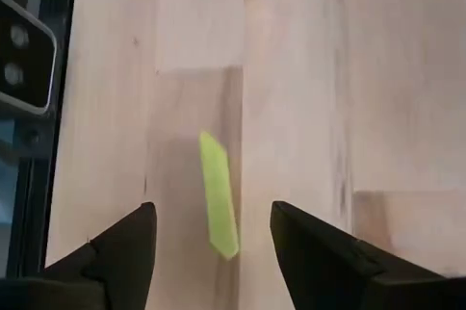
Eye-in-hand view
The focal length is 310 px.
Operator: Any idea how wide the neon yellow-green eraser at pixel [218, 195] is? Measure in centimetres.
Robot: Around 1.2 centimetres
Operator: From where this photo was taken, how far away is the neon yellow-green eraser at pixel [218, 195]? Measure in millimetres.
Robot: Around 136 millimetres
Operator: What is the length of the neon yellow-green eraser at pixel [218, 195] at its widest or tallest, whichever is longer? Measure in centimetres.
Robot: Around 5.4 centimetres
